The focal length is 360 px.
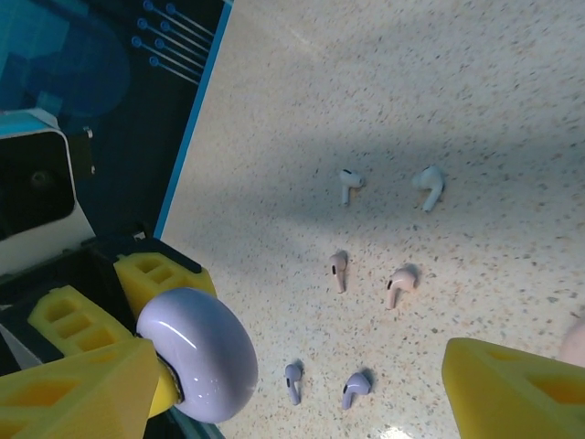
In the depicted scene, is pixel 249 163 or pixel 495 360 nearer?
pixel 495 360

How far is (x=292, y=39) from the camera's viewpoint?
1.569 ft

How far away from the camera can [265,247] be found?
407mm

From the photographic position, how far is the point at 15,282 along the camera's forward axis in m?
0.146

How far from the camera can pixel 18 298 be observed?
0.144 m

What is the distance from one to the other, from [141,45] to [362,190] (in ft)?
1.954

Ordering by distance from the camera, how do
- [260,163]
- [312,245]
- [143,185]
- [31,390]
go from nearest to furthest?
[31,390] < [312,245] < [260,163] < [143,185]

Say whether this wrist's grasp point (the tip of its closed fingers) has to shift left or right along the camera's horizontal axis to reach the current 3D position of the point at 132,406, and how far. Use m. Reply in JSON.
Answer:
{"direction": "left", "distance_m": 0.038}

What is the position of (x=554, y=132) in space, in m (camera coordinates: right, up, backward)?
(0.156, 0.054, -0.211)

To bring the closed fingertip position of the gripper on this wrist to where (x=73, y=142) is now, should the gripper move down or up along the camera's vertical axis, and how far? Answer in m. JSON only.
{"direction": "up", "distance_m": 0.069}

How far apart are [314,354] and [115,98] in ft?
2.005

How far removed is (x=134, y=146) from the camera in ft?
2.295

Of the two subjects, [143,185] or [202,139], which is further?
[143,185]

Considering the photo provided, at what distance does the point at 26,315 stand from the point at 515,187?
25.8cm

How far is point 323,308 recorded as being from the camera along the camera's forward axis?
1.039ft

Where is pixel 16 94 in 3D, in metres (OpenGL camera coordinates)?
(-0.455, 0.211, -0.581)

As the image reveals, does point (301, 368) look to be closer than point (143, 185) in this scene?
Yes

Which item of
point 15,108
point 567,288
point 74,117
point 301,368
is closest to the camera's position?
point 567,288

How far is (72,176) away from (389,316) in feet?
0.720

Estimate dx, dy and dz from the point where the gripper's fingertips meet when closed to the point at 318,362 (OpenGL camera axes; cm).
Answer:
(2.0, -8.4, -21.2)

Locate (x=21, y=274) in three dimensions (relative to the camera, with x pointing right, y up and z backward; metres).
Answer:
(-0.114, -0.022, -0.149)

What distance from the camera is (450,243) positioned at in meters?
0.243

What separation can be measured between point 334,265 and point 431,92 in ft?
0.527

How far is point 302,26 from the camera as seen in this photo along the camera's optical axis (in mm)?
470

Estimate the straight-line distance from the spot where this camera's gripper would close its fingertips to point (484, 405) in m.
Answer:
0.043

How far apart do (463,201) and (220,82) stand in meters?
0.525

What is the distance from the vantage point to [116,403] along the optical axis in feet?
0.244
